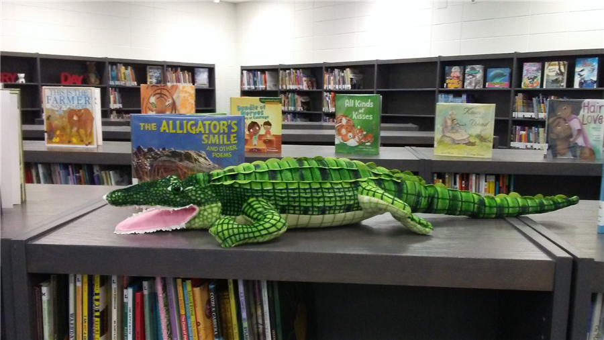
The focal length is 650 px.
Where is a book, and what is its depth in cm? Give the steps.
Location: (185, 144)
Opposite edges: (133, 149), (243, 138)
Apparent size = √((243 − 133)² + (149 − 138)²) = 111 px
Real size ≈ 27.4 cm
Depth = focal length × real size ÷ apparent size = 650 × 27.4 ÷ 111 = 160.5 cm
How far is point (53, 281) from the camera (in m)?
1.42
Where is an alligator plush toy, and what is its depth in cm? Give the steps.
Location: (306, 201)
Opposite edges: (108, 201), (578, 197)
Apparent size = √((578 − 108)² + (201 − 197)²) = 470 px
Real size ≈ 102.8 cm
Depth = focal length × real size ÷ apparent size = 650 × 102.8 ÷ 470 = 142.2 cm
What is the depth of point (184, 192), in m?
1.40
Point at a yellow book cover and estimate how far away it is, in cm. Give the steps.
Location: (464, 130)
Opposite edges: (434, 132), (494, 127)
Apparent size = √((494 − 434)² + (132 − 127)²) = 60 px
Real size ≈ 22.9 cm
Depth = focal length × real size ÷ apparent size = 650 × 22.9 ÷ 60 = 248.1 cm
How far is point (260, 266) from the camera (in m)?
1.34
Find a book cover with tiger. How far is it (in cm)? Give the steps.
Location: (358, 123)
Opposite edges: (358, 95), (358, 152)
Apparent size = 152 − 95 = 57 px
Real size ≈ 22.4 cm
Depth = focal length × real size ÷ apparent size = 650 × 22.4 ÷ 57 = 255.4 cm
